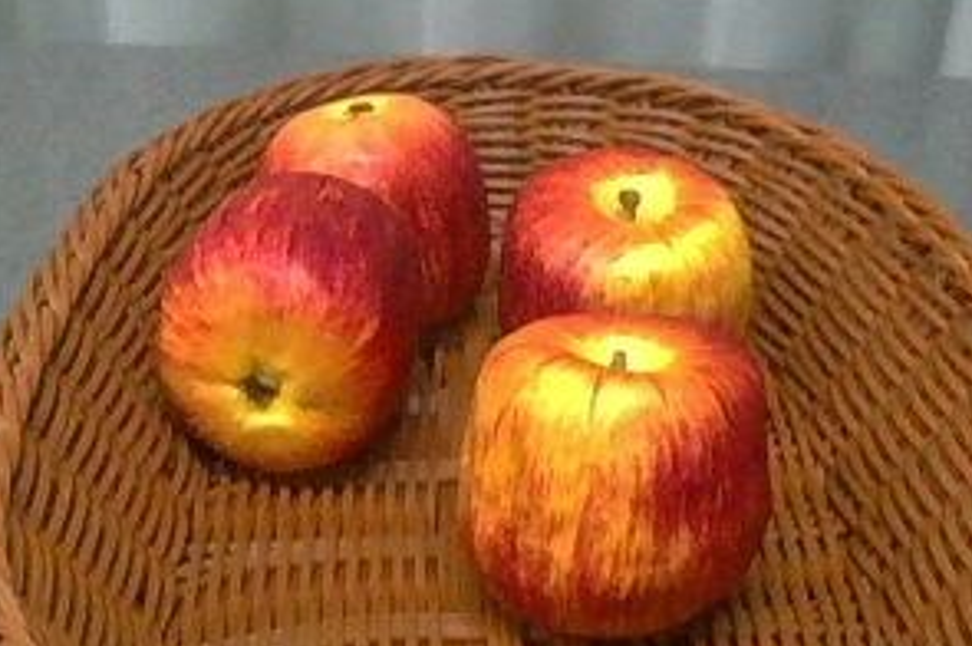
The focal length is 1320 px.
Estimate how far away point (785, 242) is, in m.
0.399
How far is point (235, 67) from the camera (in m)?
0.646
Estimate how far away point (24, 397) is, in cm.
28.1
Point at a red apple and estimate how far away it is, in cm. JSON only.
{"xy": [298, 285], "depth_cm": 30.9}
